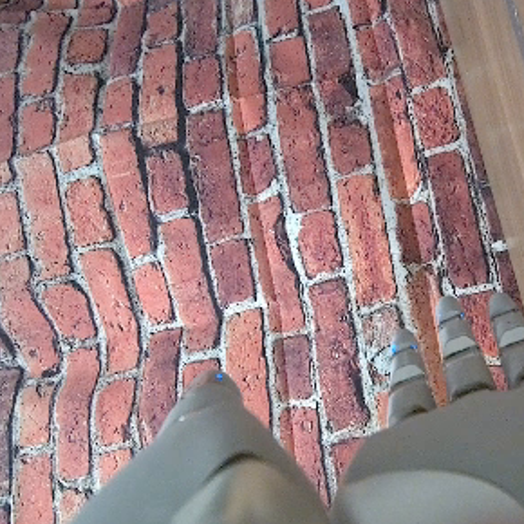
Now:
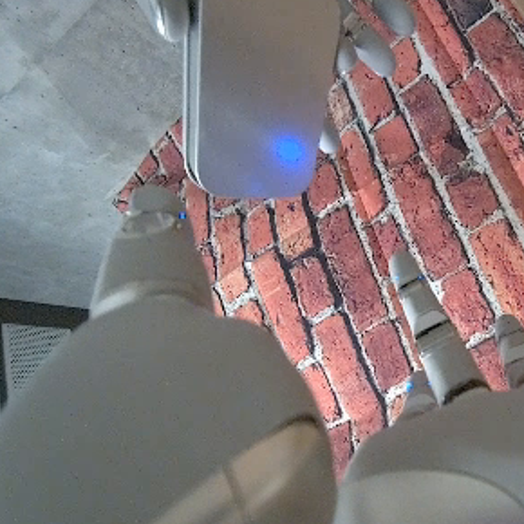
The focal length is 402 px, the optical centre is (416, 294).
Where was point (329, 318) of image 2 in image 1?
[180, 221]
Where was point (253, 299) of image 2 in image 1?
[96, 176]
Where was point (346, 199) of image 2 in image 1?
[224, 103]
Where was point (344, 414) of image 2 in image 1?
[177, 320]
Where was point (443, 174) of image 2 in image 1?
[329, 112]
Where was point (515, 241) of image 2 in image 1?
[377, 198]
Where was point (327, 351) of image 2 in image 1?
[171, 253]
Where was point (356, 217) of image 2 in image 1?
[231, 126]
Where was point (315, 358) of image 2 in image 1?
[156, 257]
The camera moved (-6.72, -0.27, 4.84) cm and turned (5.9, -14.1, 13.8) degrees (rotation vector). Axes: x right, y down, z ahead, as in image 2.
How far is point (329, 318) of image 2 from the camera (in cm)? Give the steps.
In image 1: (180, 221)
Lens distortion: small, but non-square pixels can throw off triangulation
Depth by eye ≈ 62.4 cm
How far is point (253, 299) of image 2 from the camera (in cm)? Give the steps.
In image 1: (96, 176)
Lens distortion: small, but non-square pixels can throw off triangulation
Depth by eye ≈ 67.2 cm
